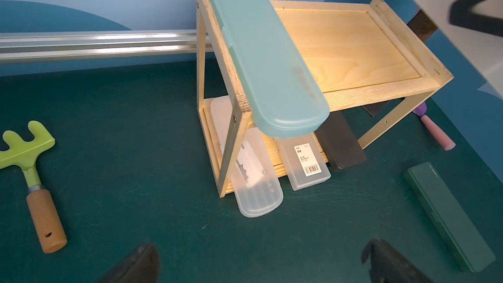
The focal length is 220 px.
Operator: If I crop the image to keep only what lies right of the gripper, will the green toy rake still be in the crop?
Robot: no
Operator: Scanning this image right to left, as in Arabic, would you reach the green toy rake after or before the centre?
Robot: after
